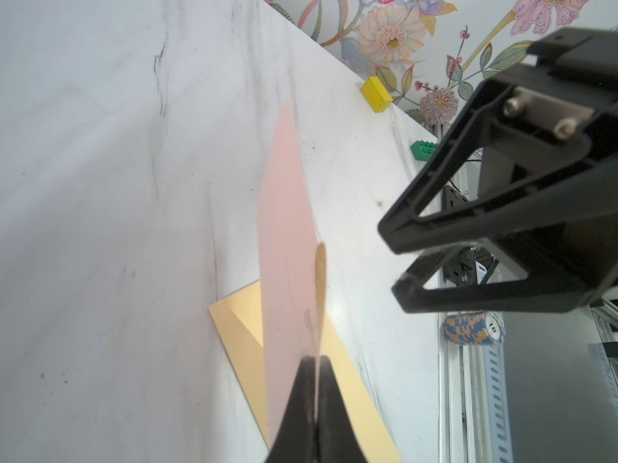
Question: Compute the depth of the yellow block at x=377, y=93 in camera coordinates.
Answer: 50.8 cm

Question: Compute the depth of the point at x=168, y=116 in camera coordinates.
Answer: 30.9 cm

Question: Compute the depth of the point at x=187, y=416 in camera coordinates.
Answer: 21.1 cm

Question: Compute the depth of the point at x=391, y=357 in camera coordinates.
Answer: 31.4 cm

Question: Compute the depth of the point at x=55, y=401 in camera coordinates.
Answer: 18.4 cm

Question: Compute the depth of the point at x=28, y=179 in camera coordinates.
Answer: 22.6 cm

